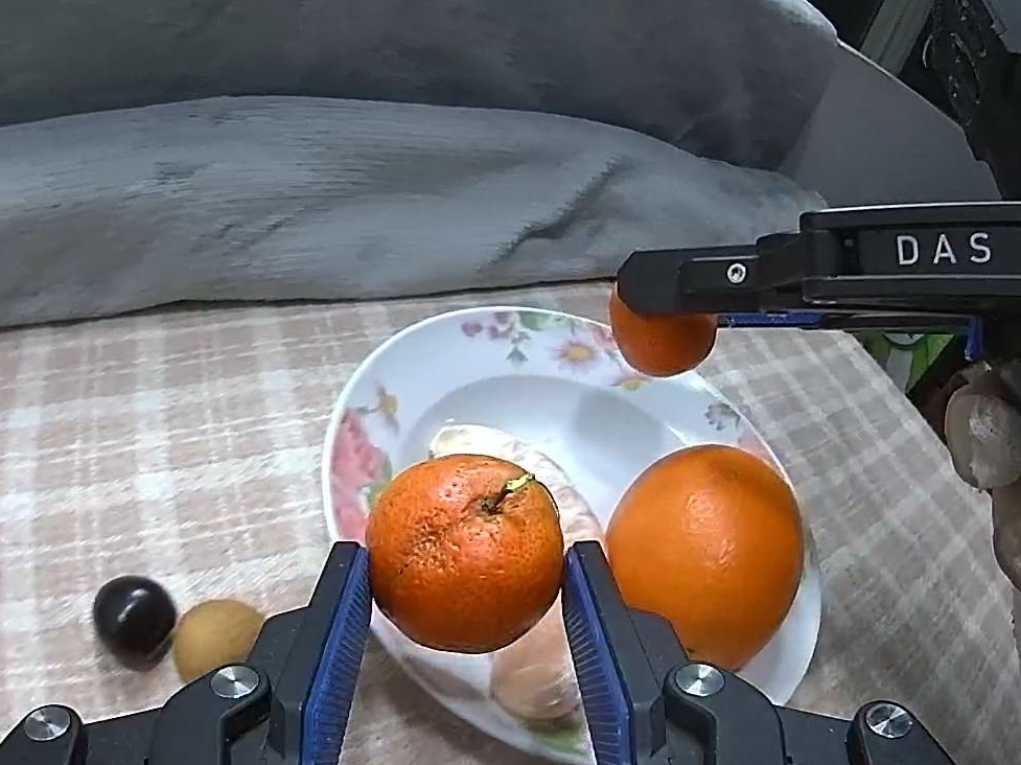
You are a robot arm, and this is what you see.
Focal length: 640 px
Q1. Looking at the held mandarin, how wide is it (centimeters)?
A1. 3.6 centimetres

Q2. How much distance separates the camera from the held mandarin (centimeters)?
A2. 11.0 centimetres

